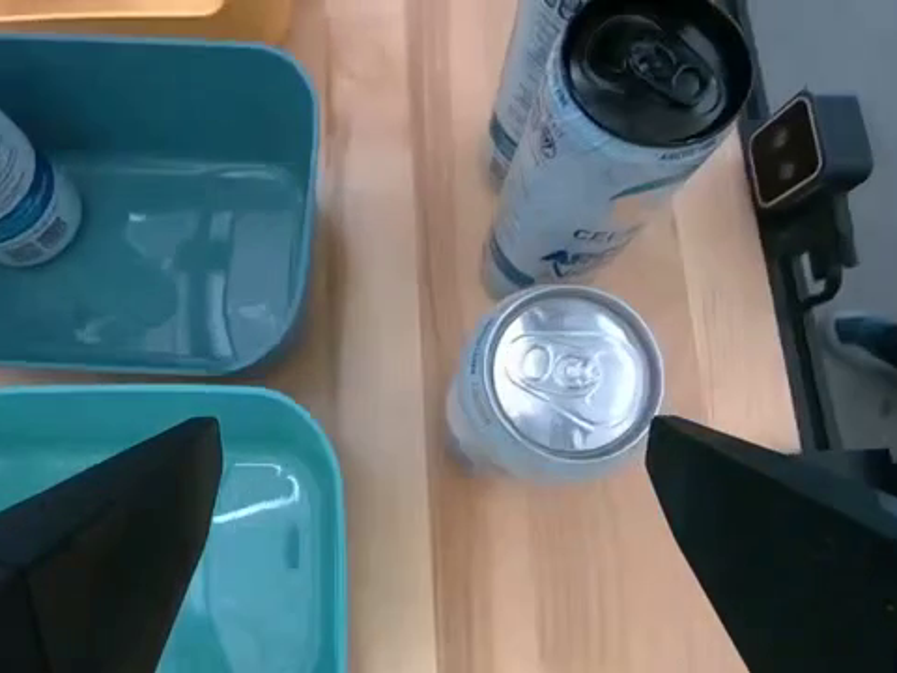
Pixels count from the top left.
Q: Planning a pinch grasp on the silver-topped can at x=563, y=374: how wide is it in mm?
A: 60mm
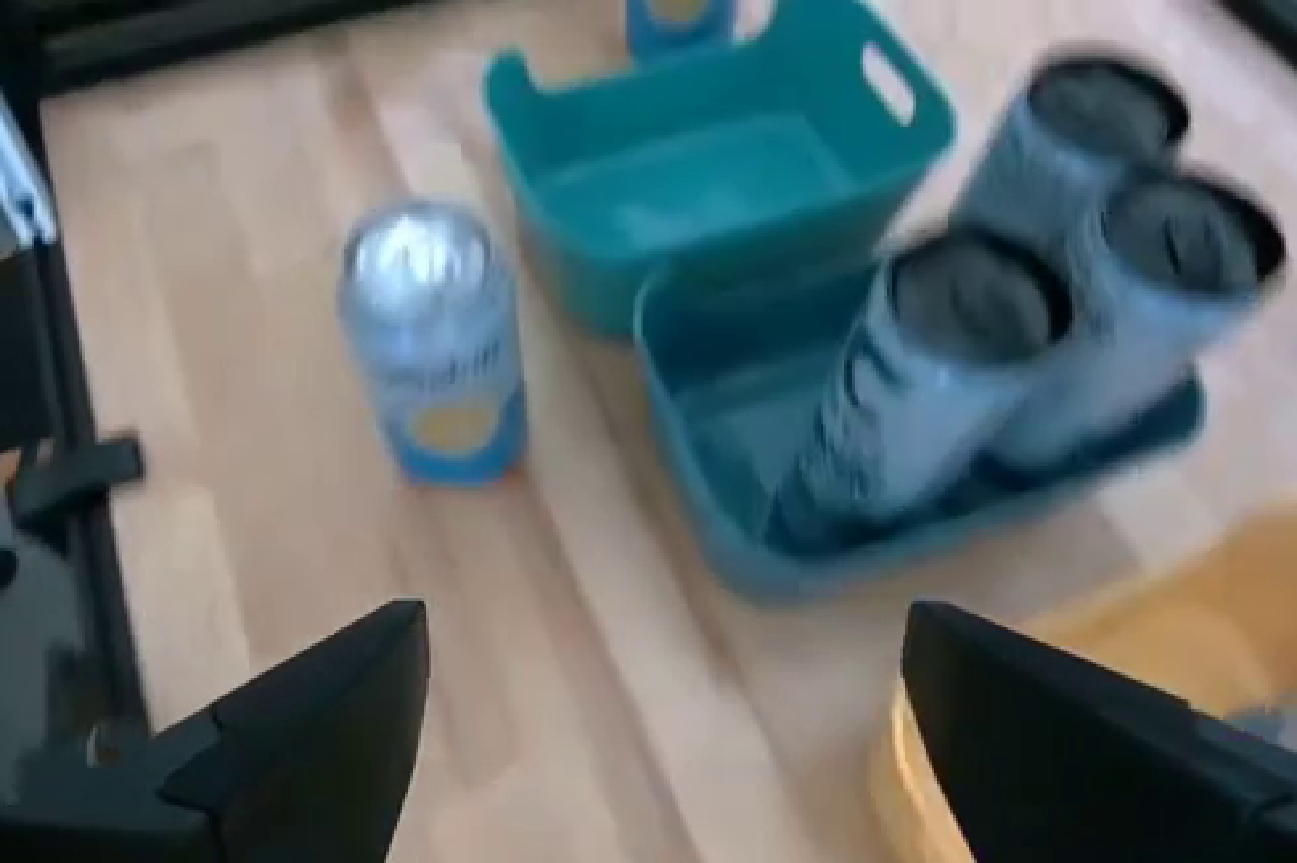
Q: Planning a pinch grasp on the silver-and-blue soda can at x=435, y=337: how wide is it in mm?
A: 61mm
